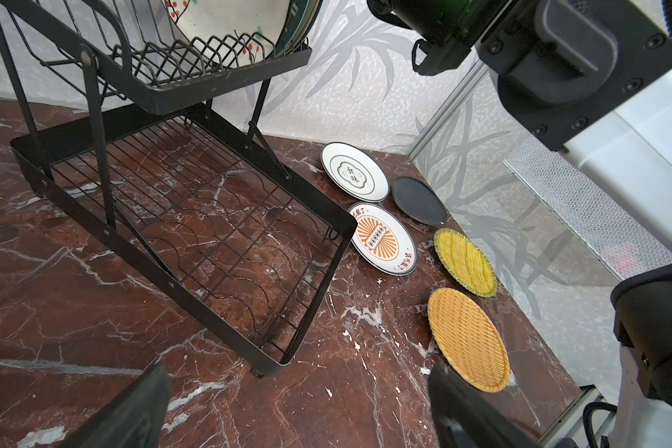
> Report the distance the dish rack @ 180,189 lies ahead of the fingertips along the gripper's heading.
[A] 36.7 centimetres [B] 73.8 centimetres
A
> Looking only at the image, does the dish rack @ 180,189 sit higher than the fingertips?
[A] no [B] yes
B
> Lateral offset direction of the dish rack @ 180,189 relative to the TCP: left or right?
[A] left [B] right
A
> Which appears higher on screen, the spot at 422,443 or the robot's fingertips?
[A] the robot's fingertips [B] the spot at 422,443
A
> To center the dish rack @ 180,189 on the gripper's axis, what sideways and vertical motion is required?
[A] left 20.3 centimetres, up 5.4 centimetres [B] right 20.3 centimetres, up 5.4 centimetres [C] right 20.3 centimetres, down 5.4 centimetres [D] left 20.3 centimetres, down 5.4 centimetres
D
